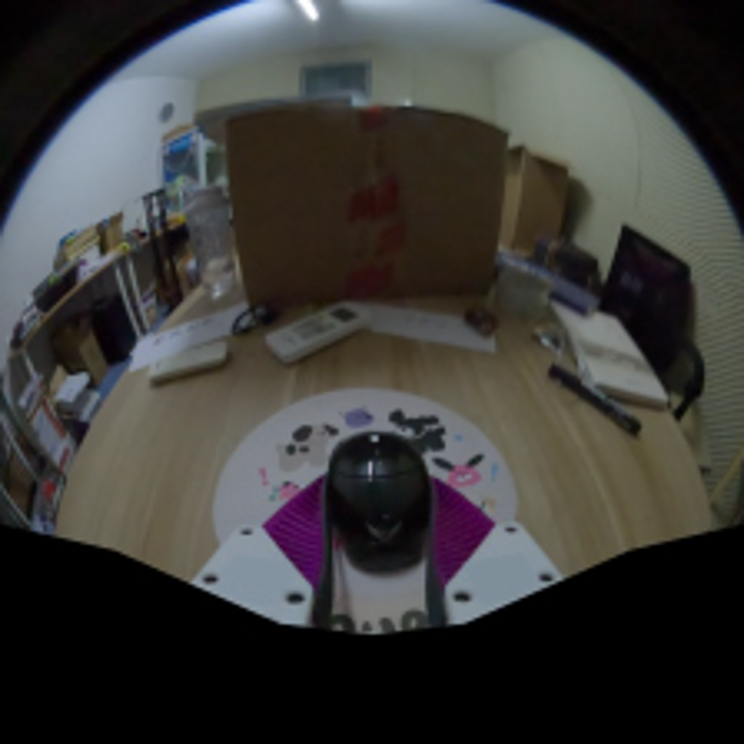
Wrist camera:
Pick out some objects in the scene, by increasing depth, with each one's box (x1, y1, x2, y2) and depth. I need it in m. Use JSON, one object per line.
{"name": "black marker pen", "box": [548, 365, 641, 435], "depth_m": 0.245}
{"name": "white remote control", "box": [149, 342, 229, 385], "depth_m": 0.316}
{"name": "white remote control", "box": [266, 302, 372, 362], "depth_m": 0.341}
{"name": "cardboard box", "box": [226, 106, 508, 306], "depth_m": 0.343}
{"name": "clear plastic container", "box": [186, 186, 236, 299], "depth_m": 0.385}
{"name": "white paper sheet", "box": [130, 302, 246, 372], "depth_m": 0.397}
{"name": "white paper sheet", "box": [365, 302, 495, 352], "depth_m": 0.397}
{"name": "cardboard box", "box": [498, 146, 568, 256], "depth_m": 1.438}

